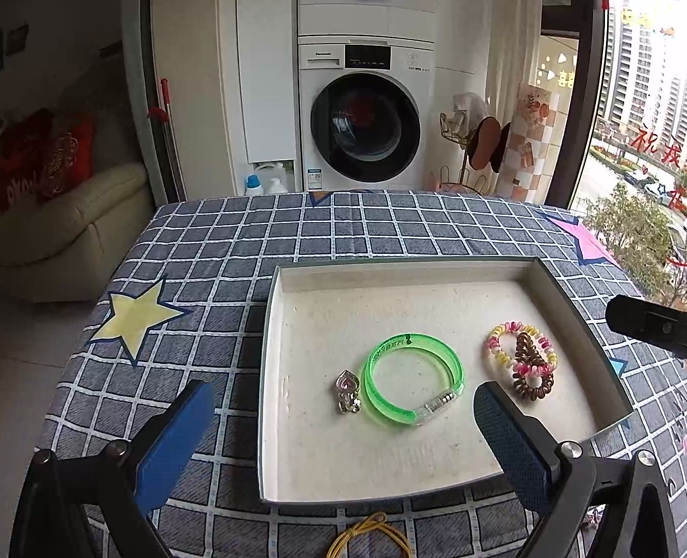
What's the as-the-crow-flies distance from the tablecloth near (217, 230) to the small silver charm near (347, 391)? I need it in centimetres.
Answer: 30.5 cm
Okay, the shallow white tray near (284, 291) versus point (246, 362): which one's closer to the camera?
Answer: point (246, 362)
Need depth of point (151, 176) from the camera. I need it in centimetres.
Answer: 106.6 cm
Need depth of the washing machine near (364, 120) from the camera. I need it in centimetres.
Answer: 118.7 cm
